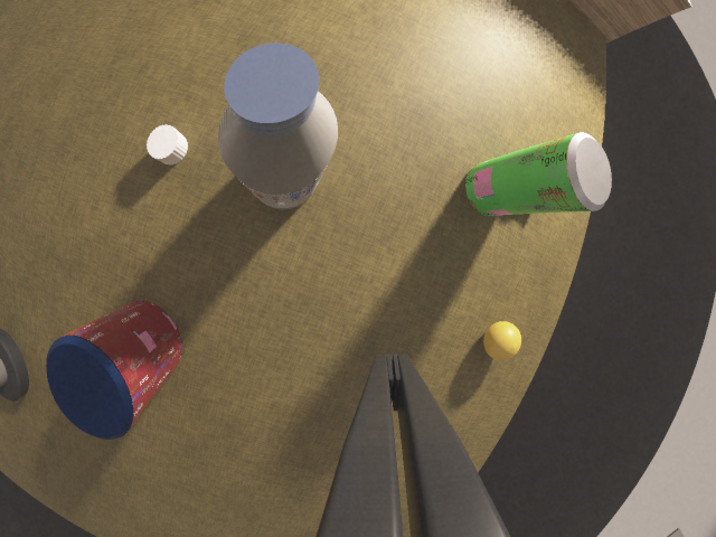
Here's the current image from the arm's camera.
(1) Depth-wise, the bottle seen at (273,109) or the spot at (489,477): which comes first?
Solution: bottle seen at (273,109)
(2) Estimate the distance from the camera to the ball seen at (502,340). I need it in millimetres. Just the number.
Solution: 265
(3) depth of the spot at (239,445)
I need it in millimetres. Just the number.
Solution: 259
